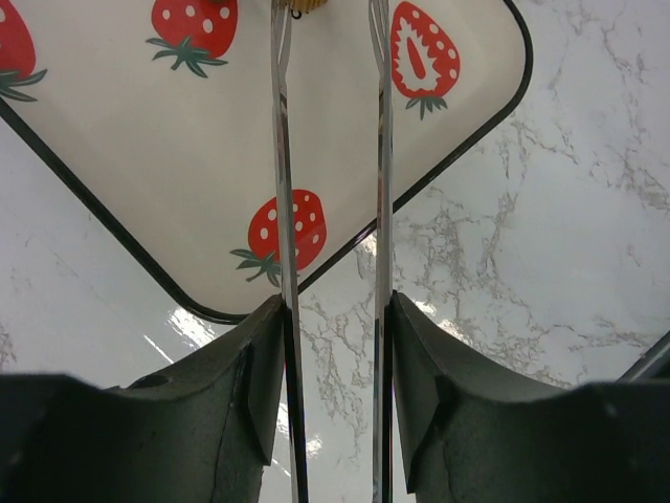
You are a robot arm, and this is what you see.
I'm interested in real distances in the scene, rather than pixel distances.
* **distance between the spot at pixel <338, 103> and the spot at pixel <540, 368>:** 0.229 metres.
* **estimated depth of the spot at pixel <634, 218>:** 0.292 metres.
* **the spot at pixel <340, 281> ↔ the spot at pixel <609, 342> distance:** 0.206 metres.
* **foreground pick, the spot at pixel <609, 342> vs the spot at pixel <273, 353>:** The spot at pixel <273, 353>.
* **proximity winner the spot at pixel <540, 368> vs the spot at pixel <170, 37>:** The spot at pixel <170, 37>.
* **distance camera to the spot at pixel <340, 281>:** 0.262 metres.
* **the spot at pixel <338, 103> distance from viewpoint:** 0.248 metres.
